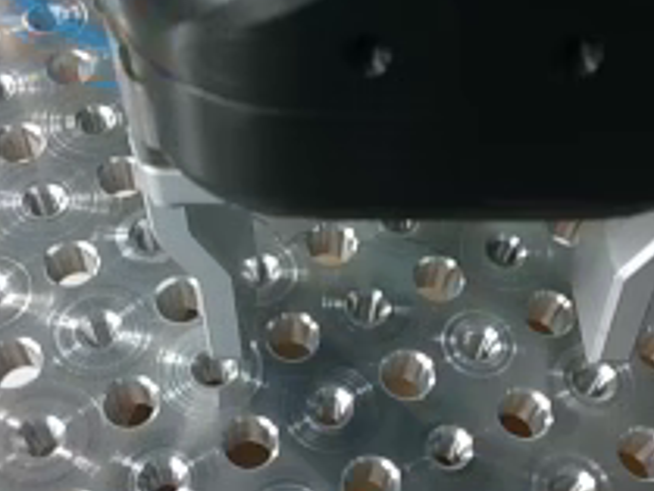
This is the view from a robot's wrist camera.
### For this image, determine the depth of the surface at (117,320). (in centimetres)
15.9cm

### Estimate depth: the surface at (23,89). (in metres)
0.184m

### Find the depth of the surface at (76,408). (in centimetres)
15.0cm

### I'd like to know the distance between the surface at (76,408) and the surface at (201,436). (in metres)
0.020m

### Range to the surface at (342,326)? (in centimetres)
16.1cm

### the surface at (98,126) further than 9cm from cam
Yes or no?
yes

